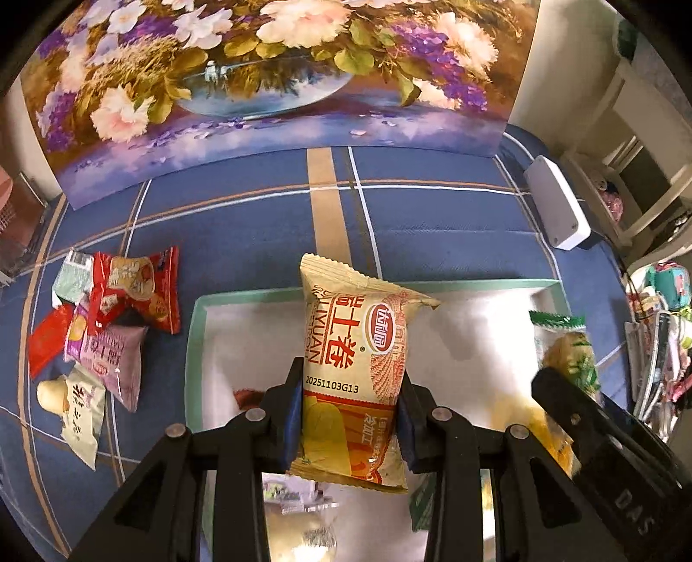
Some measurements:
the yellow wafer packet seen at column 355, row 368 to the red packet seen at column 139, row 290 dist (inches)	6.4
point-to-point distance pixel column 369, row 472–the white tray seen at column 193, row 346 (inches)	5.0
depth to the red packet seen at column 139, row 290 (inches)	5.8
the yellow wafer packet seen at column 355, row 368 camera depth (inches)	3.7
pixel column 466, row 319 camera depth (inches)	7.6
